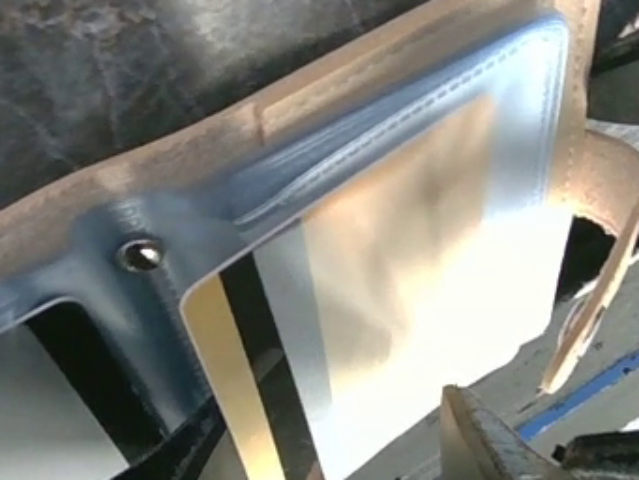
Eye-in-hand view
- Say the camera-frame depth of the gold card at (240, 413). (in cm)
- About 12.8 centimeters.
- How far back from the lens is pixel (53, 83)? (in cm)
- About 9.2 centimeters.
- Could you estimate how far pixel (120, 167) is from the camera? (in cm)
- About 10.2 centimeters.
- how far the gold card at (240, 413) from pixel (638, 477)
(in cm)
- About 6.0 centimeters.
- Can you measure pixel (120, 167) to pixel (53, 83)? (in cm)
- About 1.4 centimeters.
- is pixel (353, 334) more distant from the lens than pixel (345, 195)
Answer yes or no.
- Yes.
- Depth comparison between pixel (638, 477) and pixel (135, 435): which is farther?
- Pixel (135, 435).
